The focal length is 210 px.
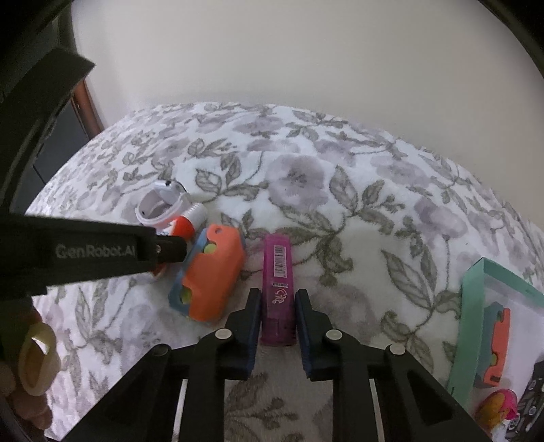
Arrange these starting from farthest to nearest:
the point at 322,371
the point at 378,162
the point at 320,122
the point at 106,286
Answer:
the point at 320,122
the point at 378,162
the point at 106,286
the point at 322,371

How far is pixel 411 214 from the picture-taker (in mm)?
172

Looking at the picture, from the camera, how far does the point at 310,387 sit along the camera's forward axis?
104mm

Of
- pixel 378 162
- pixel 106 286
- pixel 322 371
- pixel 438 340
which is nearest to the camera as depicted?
pixel 322 371

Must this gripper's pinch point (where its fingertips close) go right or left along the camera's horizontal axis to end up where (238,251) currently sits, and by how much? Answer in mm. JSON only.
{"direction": "left", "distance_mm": 27}

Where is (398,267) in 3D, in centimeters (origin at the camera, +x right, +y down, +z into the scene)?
(9.8, 2.2, 14.4)

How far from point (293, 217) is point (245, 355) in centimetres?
12.7

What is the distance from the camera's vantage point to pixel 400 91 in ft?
0.73

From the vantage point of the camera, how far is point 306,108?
328 mm

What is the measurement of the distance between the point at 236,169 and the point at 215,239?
10.7 centimetres

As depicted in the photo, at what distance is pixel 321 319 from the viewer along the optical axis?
9.3cm

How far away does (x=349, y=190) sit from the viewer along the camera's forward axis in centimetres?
19.0

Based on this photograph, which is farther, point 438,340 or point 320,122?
point 320,122

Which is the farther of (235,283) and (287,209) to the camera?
(287,209)

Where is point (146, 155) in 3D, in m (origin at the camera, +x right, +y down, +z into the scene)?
(-0.212, -0.138, 0.275)

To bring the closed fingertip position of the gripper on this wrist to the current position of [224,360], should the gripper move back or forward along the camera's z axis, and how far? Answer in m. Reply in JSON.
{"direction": "back", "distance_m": 0.061}

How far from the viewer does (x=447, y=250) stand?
5.82 inches

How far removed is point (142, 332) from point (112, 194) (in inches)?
8.34

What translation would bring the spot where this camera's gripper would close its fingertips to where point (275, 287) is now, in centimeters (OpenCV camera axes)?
(-0.1, -0.7, -0.5)

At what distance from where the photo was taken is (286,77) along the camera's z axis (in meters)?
0.30

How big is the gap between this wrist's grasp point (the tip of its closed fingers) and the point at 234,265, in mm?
37

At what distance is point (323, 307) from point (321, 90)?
1.136 ft

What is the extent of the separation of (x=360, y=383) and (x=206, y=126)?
0.37 meters

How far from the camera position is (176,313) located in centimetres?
13.5

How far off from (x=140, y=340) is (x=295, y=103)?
41.6 centimetres

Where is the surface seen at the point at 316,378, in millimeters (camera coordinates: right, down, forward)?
(16, 54, 67)

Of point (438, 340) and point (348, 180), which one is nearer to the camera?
point (438, 340)
